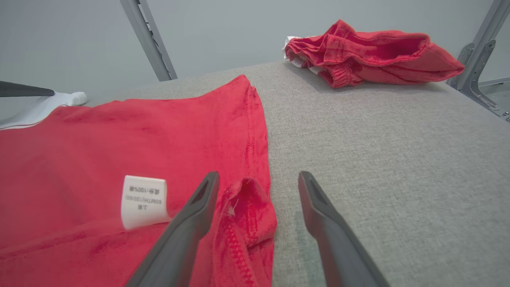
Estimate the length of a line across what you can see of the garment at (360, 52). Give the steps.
True size ≈ 17.8 cm
Edges: (286, 56), (443, 49)
Size in pixels = √((443 - 286)² + (56 - 49)²) = 157 px
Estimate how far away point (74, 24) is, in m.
0.520
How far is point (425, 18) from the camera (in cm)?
54.7
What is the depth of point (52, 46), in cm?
54.9
